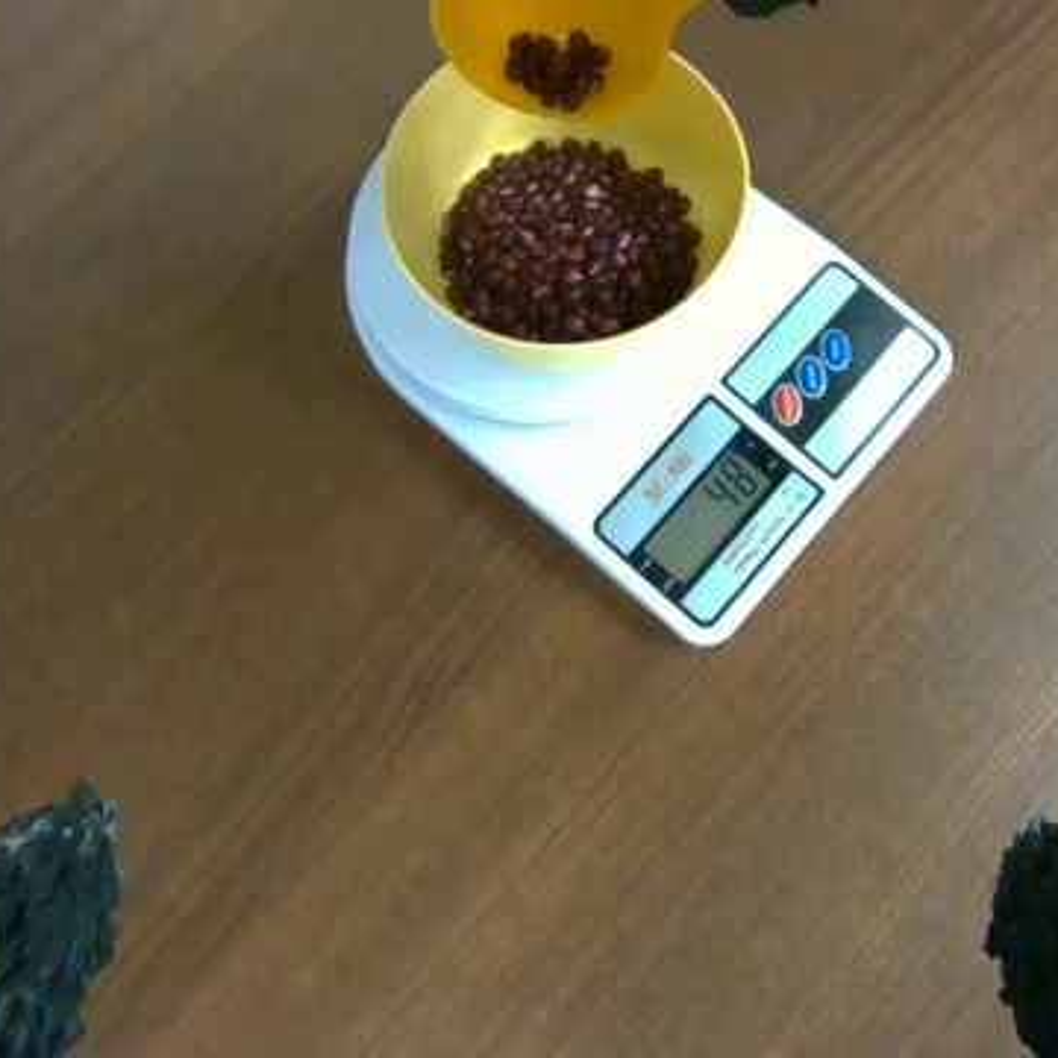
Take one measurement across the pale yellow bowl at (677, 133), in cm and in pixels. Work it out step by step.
Real size ~ 11.9 cm
Edges: (387, 222), (742, 208)
Apparent size = sqrt((742 - 387)**2 + (222 - 208)**2) = 355 px
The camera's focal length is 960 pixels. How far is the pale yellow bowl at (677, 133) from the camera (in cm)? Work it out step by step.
Distance from the camera = focal length * real size / apparent size = 960 * 11.9 / 355 = 32.2 cm
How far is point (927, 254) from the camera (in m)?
0.388
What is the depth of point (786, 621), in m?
0.352
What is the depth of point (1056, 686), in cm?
34.2
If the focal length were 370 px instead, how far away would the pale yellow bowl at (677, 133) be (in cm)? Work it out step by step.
Distance from the camera = focal length * real size / apparent size = 370 * 11.9 / 355 = 12.4 cm
